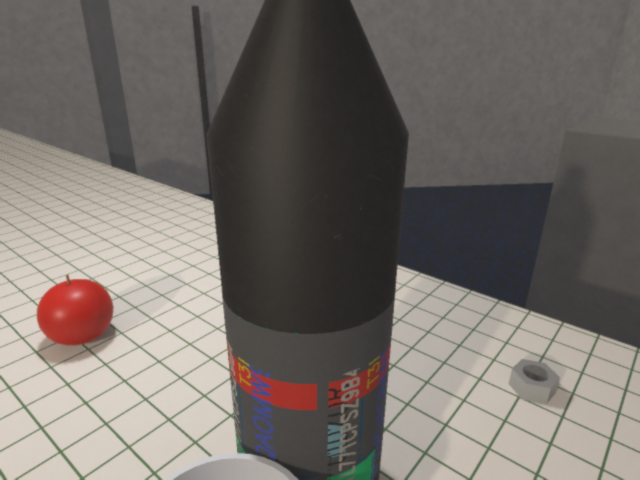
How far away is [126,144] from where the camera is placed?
6.166ft

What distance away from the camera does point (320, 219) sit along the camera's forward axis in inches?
6.71

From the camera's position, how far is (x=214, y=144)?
17.8 cm

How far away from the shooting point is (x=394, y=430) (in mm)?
340

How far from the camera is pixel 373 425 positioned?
0.23 m

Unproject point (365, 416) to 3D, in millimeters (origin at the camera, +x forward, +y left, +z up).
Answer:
(225, -23, -88)

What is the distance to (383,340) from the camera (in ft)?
0.71

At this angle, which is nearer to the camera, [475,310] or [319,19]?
[319,19]

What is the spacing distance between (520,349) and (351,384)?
28.4 centimetres

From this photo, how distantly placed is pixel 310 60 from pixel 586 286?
1528 millimetres

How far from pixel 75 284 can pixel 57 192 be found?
1.717ft

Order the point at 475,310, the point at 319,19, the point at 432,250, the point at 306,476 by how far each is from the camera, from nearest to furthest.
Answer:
the point at 319,19
the point at 306,476
the point at 475,310
the point at 432,250

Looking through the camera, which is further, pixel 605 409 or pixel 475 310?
pixel 475 310

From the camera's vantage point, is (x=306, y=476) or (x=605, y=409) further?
(x=605, y=409)

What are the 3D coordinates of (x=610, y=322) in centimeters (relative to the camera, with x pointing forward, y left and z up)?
(140.7, -90.7, -25.8)

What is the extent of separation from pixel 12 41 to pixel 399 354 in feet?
12.50

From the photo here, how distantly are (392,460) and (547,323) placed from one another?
0.819 ft

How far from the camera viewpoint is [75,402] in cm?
36.4

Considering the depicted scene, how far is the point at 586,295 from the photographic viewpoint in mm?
1427

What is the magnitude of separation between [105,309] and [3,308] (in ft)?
0.51

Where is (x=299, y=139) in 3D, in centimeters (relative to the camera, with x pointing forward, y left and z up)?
(16.0, 0.7, 3.6)

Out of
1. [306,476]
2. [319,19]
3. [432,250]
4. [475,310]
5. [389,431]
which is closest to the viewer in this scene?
[319,19]

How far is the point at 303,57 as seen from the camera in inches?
6.37
